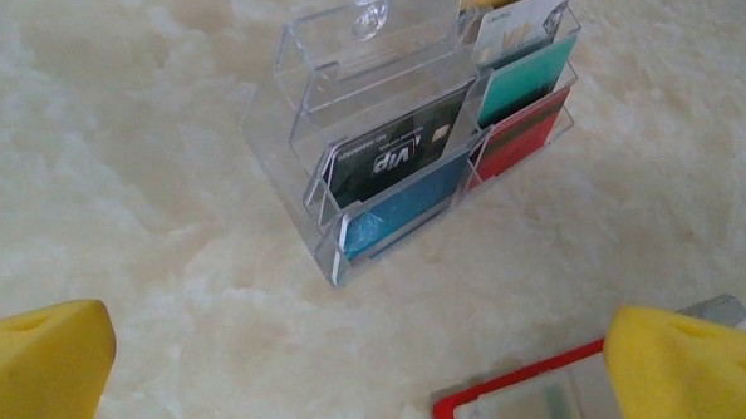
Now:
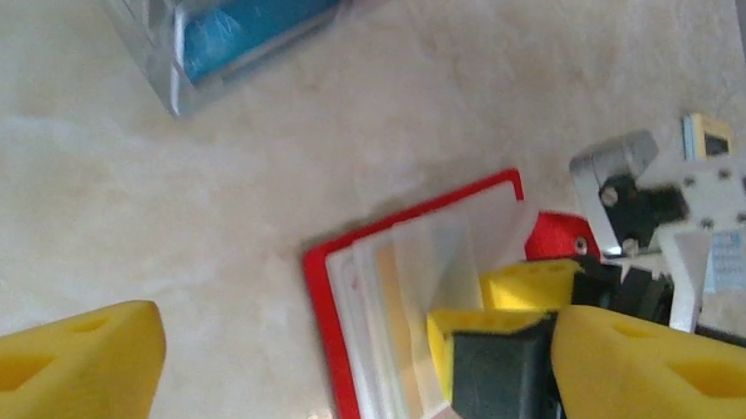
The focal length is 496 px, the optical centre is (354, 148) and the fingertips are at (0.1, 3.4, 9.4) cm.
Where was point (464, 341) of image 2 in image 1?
out of view
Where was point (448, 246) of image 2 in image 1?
[565, 405]
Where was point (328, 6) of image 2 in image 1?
[444, 198]
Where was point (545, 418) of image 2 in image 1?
out of view
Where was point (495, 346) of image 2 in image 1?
out of view
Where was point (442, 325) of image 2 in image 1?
out of view
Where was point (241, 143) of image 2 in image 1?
[382, 307]
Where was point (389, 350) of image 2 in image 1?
out of view
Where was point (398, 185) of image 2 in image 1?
[515, 343]
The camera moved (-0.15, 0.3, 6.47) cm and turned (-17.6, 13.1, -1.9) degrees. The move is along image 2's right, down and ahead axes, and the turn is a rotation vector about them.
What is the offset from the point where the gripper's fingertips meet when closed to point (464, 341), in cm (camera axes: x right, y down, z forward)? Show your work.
Match in image 1: out of view, so can't triangulate
Estimated depth ≈ 19.9 cm
Right of the camera = (x - centre x) × depth / focal length = (464 - 354) × 19.9 / 496 = 4.4 cm
Down from the camera = (y - centre y) × depth / focal length = (341 - 148) × 19.9 / 496 = 7.7 cm
Offset = (right, down, depth) - fingertips = (4.4, 7.7, 19.9) - (0.1, 3.4, 9.4) = (4.3, 4.3, 10.5) cm
Between the fingers? no
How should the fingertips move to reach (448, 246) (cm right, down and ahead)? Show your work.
Match in image 1: (565, 405)
Lens distortion: too large to triangulate
Estimated depth ≈ 25.6 cm
Right of the camera = (x - centre x) × depth / focal length = (448 - 354) × 25.6 / 496 = 4.9 cm
Down from the camera = (y - centre y) × depth / focal length = (246 - 148) × 25.6 / 496 = 5.1 cm
Offset = (right, down, depth) - fingertips = (4.9, 5.1, 25.6) - (0.1, 3.4, 9.4) = (4.8, 1.7, 16.2) cm
Between the fingers? no
